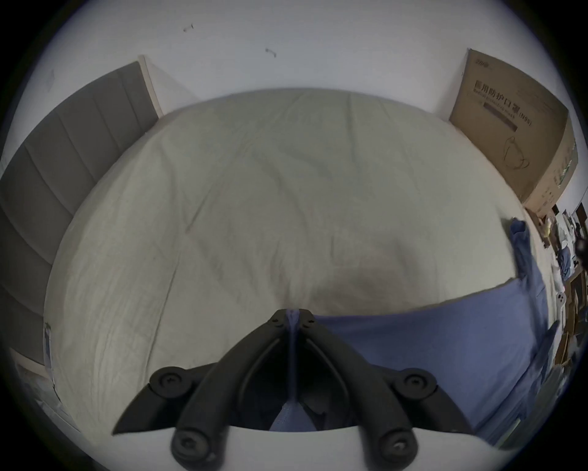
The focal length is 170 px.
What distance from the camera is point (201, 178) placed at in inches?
8.69

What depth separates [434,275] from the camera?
0.467ft

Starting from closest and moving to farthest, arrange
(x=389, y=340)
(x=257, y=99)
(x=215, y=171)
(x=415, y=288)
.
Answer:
(x=389, y=340) < (x=415, y=288) < (x=215, y=171) < (x=257, y=99)

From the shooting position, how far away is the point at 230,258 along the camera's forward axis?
0.156 metres

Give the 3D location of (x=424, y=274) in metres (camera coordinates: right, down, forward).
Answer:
(0.133, 0.040, 0.144)

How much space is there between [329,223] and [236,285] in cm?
10.8

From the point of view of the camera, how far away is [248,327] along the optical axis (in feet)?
0.410

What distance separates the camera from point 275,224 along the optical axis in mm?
176

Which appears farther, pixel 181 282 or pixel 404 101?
pixel 404 101

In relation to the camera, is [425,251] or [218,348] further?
[425,251]

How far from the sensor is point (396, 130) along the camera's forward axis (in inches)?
12.97

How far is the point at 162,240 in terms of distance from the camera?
167mm

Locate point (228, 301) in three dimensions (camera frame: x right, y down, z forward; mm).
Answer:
(-57, 56, 136)

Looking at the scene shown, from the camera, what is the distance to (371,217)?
18.0 centimetres

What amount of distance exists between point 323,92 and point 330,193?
0.607m

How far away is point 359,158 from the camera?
241 millimetres

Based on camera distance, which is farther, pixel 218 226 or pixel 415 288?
pixel 218 226

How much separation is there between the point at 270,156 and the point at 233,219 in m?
0.122

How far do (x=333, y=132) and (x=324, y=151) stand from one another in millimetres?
83

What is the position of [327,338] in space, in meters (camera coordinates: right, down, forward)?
(0.016, 0.049, 0.073)

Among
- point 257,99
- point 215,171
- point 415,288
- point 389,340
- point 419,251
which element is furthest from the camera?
point 257,99

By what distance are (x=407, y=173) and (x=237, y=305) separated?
0.293m

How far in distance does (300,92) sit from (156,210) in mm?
624
